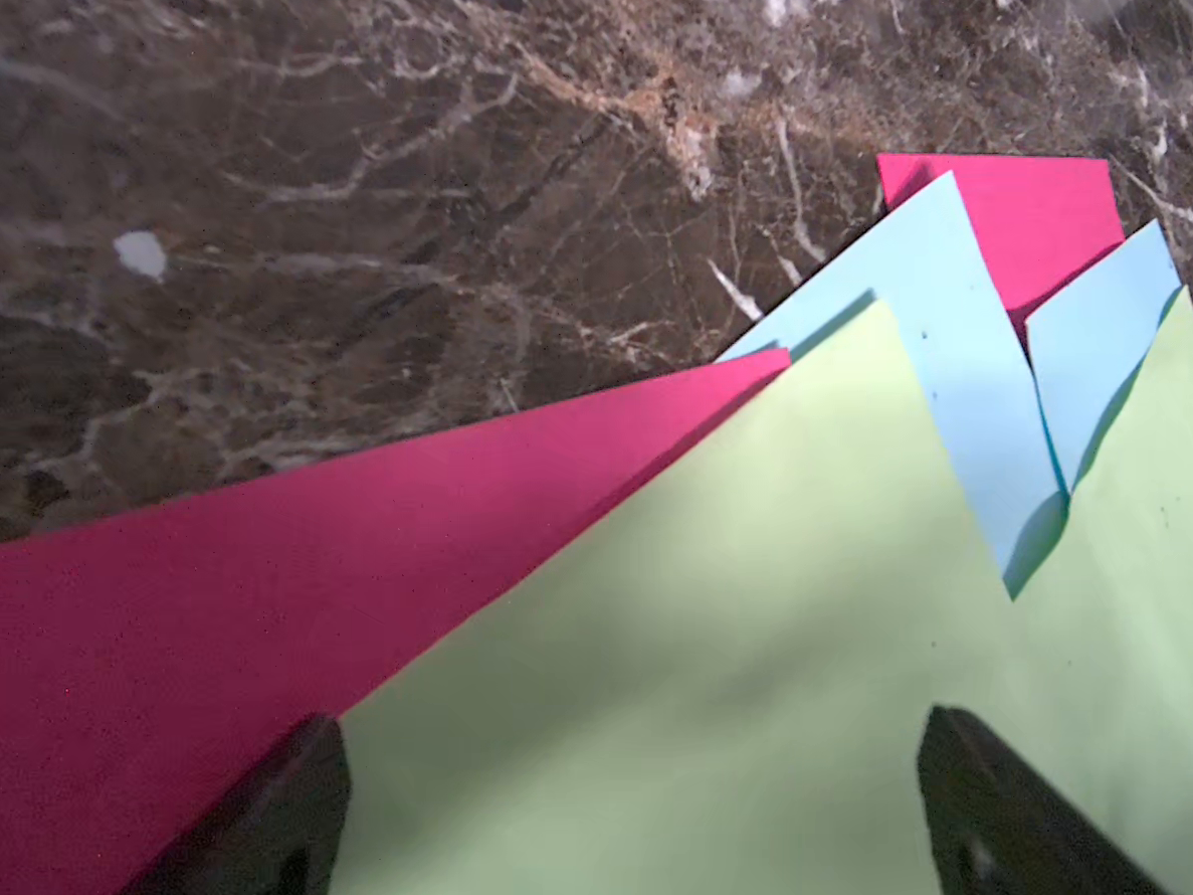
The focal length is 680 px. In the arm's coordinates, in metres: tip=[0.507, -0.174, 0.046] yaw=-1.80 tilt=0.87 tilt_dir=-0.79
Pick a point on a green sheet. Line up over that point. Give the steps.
Green sheet: at (637, 799)
Where the gripper would land: (548, 704)
Gap right in the image ≈ 0.017 m
Gap up in the image ≈ -0.017 m
Image right, in the arm's axes = (cos(yaw), sin(yaw)) = (cos(-1.80), sin(-1.80)) = (-0.227, -0.974)
Image up, in the arm's axes = (-sin(yaw), cos(yaw)) = (0.974, -0.227)
Move = gap right × image right + gap up × image up = 0.017 × (-0.227, -0.974) + (-0.017) × (0.974, -0.227) = (-0.020, -0.013) m
Target = tip + move = (0.507, -0.174) + (-0.020, -0.013) = (0.487, -0.187) m
Distance to move = √((-0.020)² + (-0.013)²) = 0.024 m
Lined up before the move (within 0.02 m)? 0.024 ≥ 0.02, so no
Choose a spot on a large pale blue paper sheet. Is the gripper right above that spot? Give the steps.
Large pale blue paper sheet: at (913, 263)
Where the gripper would land: (548, 704)
Gap right in the image ≈ 0.108 m
Gap up in the image ≈ 0.095 m
Image right, in the arm's axes = (cos(yaw), sin(yaw)) = (cos(-1.80), sin(-1.80)) = (-0.227, -0.974)
Image up, in the arm's axes = (-sin(yaw), cos(yaw)) = (0.974, -0.227)
Move = gap right × image right + gap up × image up = 0.108 × (-0.227, -0.974) + 0.095 × (0.974, -0.227) = (0.068, -0.127) m
Target = tip + move = (0.507, -0.174) + (0.068, -0.127) = (0.575, -0.301) m
Distance to move = √(0.068² + (-0.127)²) = 0.144 m
Lined up (within 0.02 m)? 0.144 ≥ 0.02, so no
